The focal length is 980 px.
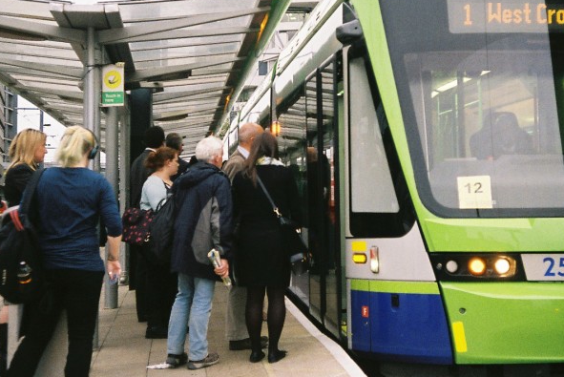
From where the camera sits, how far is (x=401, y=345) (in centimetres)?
672

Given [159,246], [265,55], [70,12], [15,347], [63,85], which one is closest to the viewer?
[15,347]

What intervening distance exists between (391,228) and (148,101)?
815 centimetres

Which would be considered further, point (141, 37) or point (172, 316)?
point (141, 37)

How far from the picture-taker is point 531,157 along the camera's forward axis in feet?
21.8

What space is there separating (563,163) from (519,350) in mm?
1315

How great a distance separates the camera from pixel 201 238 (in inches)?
286

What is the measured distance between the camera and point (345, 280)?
7642 millimetres

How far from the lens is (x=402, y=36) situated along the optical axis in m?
6.97

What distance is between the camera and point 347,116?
7.47 meters

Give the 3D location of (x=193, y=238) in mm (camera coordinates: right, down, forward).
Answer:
(-652, 364, 7298)

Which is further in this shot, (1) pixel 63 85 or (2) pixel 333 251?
(1) pixel 63 85

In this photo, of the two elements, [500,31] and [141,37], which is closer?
[500,31]

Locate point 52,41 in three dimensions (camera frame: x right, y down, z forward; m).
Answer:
(-2.63, -1.69, 11.39)

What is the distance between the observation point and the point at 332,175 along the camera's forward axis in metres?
8.16

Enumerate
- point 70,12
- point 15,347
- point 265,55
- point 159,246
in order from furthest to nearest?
point 265,55 → point 70,12 → point 159,246 → point 15,347

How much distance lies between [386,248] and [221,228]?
1.24 meters

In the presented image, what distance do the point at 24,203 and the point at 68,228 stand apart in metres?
0.30

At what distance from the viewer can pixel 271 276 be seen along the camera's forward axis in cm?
761

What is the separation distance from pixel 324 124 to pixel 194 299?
80.5 inches

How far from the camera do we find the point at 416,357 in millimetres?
6643

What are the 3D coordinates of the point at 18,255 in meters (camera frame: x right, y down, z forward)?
(-1.51, 0.38, 5.77)

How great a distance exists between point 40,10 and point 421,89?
14.7ft
